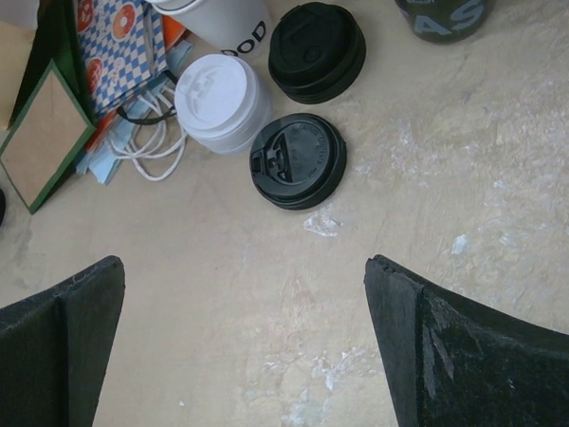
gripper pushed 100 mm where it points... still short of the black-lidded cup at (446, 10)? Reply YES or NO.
YES.
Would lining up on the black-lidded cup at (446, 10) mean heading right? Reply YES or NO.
YES.
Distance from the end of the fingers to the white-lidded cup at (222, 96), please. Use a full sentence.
The gap from the gripper tips to the white-lidded cup at (222, 96) is around 279 mm.
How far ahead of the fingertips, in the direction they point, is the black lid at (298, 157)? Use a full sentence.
The remaining forward travel before the fingers are even with the black lid at (298, 157) is 194 mm.
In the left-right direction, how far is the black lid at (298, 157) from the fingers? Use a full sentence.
The lateral shift required before the jaws line up with the black lid at (298, 157) is 46 mm right.
